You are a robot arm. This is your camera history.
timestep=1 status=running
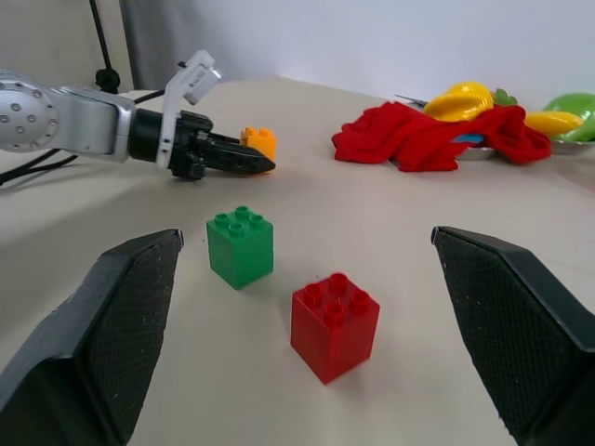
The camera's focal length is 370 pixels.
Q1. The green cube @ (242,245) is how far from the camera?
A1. Seen from the camera, the green cube @ (242,245) lies at a depth of 8.8 in.

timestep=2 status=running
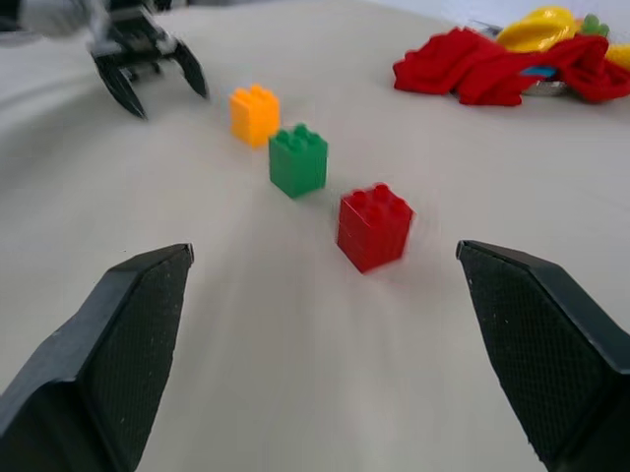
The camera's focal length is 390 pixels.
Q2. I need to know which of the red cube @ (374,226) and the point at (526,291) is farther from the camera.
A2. In terms of distance to the camera, between the red cube @ (374,226) and the point at (526,291) the larger belongs to the red cube @ (374,226).

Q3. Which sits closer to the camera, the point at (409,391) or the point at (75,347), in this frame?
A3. Of the point at (75,347) and the point at (409,391), the one nearer the lens is the point at (75,347).

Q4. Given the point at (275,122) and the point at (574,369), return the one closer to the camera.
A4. Between the point at (275,122) and the point at (574,369), the one more in the foreground is the point at (574,369).

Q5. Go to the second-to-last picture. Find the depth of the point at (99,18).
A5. The point at (99,18) has a depth from the camera of 43.0 in.

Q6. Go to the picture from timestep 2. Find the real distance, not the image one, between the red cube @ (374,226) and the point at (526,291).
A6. The distance separating the red cube @ (374,226) and the point at (526,291) is roughly 5.2 in.

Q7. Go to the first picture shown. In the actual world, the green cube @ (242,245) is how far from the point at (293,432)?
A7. The distance from the green cube @ (242,245) to the point at (293,432) is 4.2 in.

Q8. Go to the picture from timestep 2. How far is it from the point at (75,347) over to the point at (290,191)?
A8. The point at (290,191) lies at a distance from the point at (75,347) of about 9.0 in.

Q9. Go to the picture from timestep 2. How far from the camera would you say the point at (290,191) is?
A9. The estimated depth of the point at (290,191) from the camera is 11.0 in.

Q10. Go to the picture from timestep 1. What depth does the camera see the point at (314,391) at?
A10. Along the camera's viewing axis, the point at (314,391) is 6.8 in out.

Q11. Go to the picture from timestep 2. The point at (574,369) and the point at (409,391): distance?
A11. Between the point at (574,369) and the point at (409,391), the distance is 4.6 in.

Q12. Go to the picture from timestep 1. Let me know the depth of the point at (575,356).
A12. Seen from the camera, the point at (575,356) lies at a depth of 2.2 in.

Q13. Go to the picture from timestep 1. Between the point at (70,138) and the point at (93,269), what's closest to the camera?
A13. Between the point at (70,138) and the point at (93,269), the one more in the foreground is the point at (93,269).

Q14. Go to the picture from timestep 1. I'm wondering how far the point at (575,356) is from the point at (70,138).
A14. Going straight from the point at (70,138) to the point at (575,356) covers 13.6 in.

